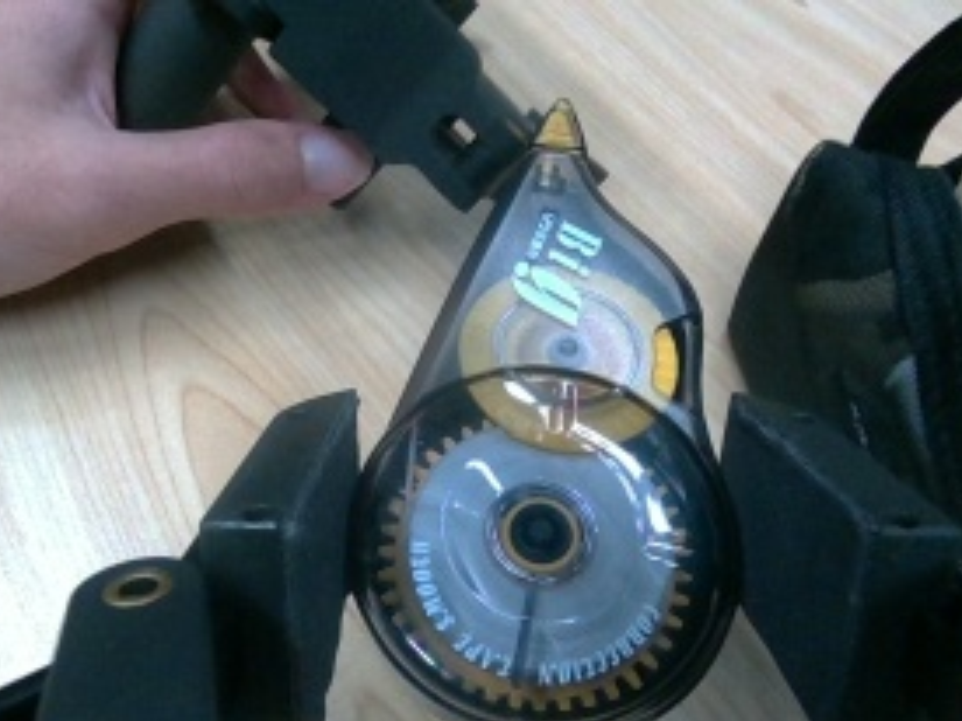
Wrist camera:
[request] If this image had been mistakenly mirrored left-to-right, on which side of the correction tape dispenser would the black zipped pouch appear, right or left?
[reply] left
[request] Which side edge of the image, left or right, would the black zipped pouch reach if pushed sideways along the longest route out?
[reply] left
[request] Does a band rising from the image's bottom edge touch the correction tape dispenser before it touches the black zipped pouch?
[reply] yes
